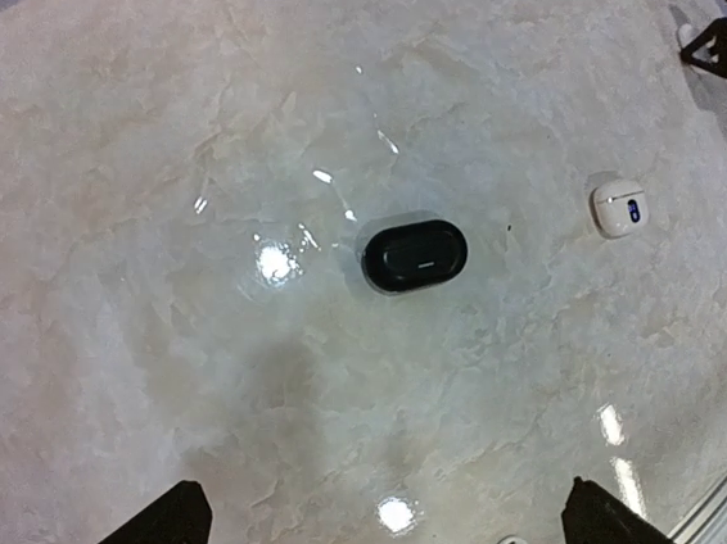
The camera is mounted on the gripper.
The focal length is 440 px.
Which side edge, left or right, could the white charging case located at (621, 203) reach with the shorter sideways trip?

Right

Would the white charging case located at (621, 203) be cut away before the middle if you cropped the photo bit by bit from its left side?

No

